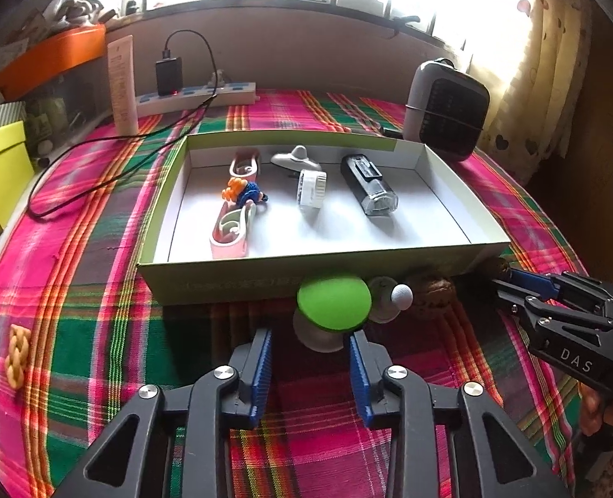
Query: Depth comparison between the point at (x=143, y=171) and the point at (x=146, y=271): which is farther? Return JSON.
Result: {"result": "point at (x=143, y=171)"}
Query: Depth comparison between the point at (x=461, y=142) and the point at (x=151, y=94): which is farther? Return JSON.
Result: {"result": "point at (x=151, y=94)"}
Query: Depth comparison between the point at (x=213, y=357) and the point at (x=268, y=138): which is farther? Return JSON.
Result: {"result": "point at (x=268, y=138)"}
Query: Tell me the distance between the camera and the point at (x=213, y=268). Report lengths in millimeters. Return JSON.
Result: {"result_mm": 111}
